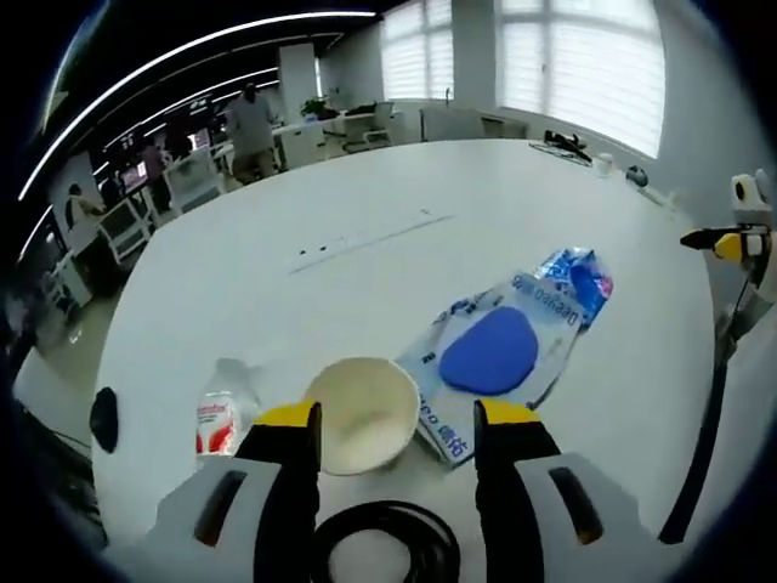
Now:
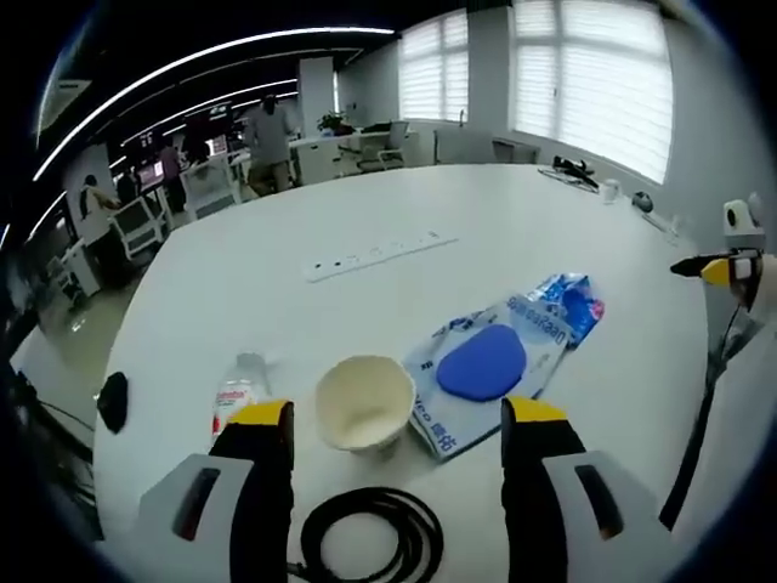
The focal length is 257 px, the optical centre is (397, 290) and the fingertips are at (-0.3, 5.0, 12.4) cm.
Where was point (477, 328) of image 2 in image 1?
[482, 312]
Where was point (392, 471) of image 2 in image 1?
[399, 482]
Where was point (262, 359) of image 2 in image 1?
[244, 364]
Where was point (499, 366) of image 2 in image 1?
[509, 354]
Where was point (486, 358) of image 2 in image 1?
[494, 346]
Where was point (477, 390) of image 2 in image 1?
[487, 384]
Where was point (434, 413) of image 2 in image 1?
[440, 414]
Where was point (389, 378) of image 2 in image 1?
[386, 382]
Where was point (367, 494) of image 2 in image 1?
[372, 510]
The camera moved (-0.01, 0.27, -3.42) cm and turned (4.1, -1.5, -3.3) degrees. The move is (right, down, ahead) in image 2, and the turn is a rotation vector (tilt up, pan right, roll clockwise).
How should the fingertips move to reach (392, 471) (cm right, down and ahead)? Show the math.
Same point in image 1: (399, 482)
Lens distortion: too large to triangulate
Estimated depth: about 18.0 cm
Right of the camera: about -0.4 cm
Down from the camera: about 15.5 cm
Offset = (right, down, depth) - fingertips = (-0.4, 15.5, 18.0) - (-0.3, 5.0, 12.4) = (-0.1, 10.5, 5.6) cm
Between the fingers? no
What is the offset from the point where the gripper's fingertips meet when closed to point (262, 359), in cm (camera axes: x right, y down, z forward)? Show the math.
Same point in image 1: (244, 364)
Lens distortion: too large to triangulate
Estimated depth: about 24.0 cm
Right of the camera: about -14.4 cm
Down from the camera: about 7.3 cm
Offset = (right, down, depth) - fingertips = (-14.4, 7.3, 24.0) - (-0.3, 5.0, 12.4) = (-14.1, 2.3, 11.6) cm
Between the fingers? no
